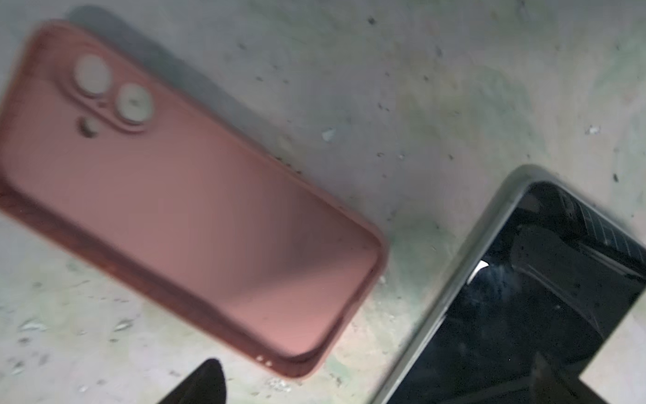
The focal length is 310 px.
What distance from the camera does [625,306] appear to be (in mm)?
124

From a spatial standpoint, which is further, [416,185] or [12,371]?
[12,371]

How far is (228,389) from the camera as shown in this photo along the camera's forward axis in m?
0.157

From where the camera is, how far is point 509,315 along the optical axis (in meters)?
0.133

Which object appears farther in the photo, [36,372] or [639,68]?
[36,372]

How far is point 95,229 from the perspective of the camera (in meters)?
0.149

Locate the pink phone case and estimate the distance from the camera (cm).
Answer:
(181, 211), 14.4 cm

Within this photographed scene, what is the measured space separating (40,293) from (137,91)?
3.63 inches

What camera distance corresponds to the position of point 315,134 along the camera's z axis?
0.432ft

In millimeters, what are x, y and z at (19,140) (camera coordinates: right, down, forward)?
(-118, -23, 146)

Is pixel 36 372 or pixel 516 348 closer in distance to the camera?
pixel 516 348

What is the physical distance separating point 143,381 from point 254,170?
0.345 ft

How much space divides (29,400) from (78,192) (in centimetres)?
9.5

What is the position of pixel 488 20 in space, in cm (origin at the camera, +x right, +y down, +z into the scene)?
(6.7, -6.9, 11.6)

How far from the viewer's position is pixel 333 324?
145mm

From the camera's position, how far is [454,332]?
0.138m

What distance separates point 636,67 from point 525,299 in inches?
4.12

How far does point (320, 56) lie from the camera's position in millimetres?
126
